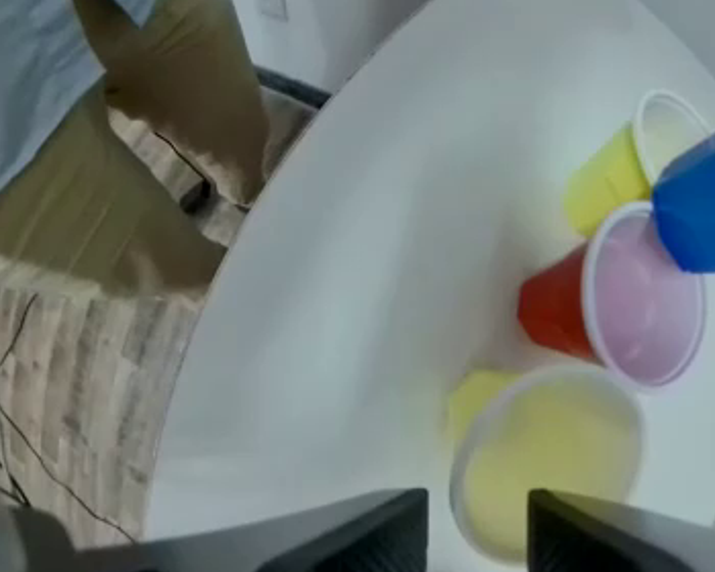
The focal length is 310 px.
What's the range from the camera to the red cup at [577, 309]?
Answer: Maybe 8.5 cm.
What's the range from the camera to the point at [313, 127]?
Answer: Maybe 16.4 cm.
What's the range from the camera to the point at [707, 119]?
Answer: Maybe 16.2 cm.
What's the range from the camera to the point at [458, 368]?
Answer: Maybe 15.0 cm.
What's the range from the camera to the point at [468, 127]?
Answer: Maybe 16.2 cm.
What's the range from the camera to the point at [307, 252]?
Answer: Maybe 15.8 cm.
